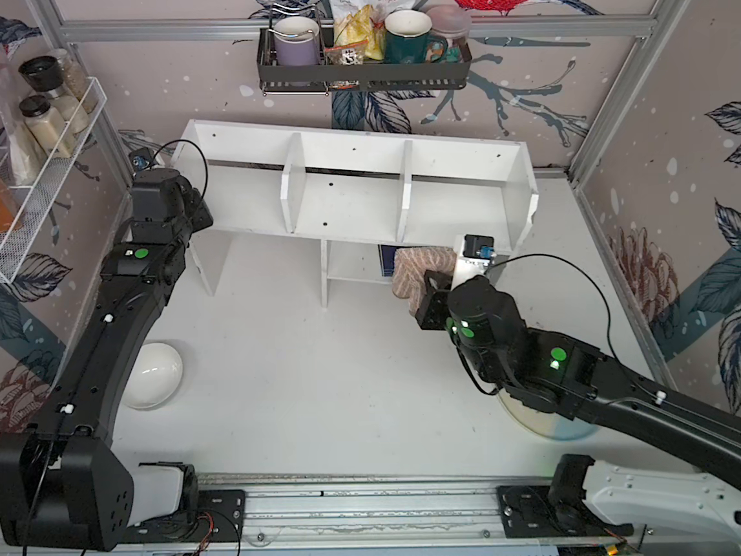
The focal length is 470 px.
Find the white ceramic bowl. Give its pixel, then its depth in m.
(157, 375), 0.878 m
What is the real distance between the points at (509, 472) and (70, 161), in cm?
92.7
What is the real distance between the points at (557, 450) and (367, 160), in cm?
60.3
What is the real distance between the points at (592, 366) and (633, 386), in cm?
4.0
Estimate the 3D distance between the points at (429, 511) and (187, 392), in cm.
46.9
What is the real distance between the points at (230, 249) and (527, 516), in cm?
76.2
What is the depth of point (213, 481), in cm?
79.7
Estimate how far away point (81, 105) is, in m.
0.859
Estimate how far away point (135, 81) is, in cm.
106.4
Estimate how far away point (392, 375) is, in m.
0.900
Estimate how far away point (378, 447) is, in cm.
82.5
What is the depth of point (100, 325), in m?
0.485
